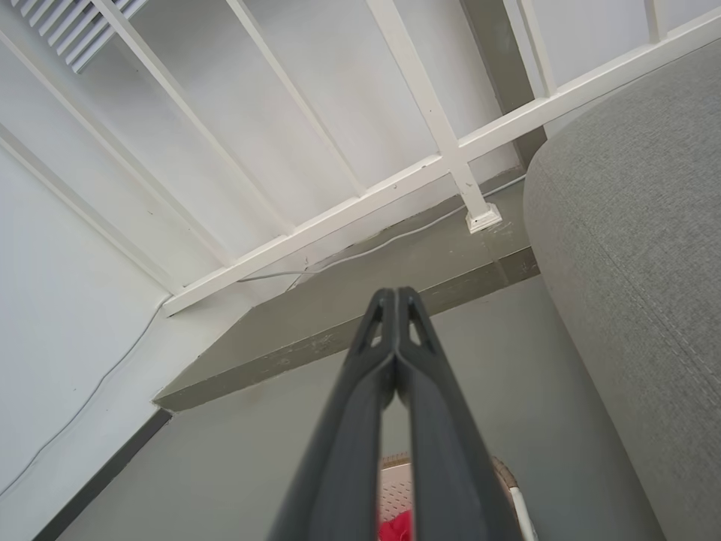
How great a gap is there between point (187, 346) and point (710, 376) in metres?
1.124

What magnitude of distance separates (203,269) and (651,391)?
3.390 feet

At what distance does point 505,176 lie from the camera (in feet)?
2.875

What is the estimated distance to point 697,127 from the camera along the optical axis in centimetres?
24.5

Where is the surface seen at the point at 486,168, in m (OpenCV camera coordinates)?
(0.317, -0.255, 0.905)

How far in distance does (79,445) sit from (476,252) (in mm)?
1096

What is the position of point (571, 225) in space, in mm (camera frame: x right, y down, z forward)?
(182, -39, 304)

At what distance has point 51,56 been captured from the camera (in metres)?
0.770

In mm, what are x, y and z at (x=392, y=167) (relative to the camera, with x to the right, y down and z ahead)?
(86, -272, 974)

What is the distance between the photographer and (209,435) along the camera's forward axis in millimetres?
902

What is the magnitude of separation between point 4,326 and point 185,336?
14.95 inches

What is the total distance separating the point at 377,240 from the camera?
1.002 metres

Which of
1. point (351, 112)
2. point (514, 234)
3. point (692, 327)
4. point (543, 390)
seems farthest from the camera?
point (351, 112)

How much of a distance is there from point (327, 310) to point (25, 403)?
2.436 feet

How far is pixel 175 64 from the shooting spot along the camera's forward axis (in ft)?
2.844

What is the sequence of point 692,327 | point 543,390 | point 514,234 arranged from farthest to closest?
point 514,234 > point 543,390 > point 692,327

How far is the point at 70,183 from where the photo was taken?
2.779 ft

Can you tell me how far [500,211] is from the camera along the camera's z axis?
30.46 inches

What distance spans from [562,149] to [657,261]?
0.618 ft

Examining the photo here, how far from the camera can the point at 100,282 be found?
920 millimetres

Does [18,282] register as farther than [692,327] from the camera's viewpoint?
Yes

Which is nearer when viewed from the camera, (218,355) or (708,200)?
(708,200)

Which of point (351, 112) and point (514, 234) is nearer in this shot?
point (514, 234)
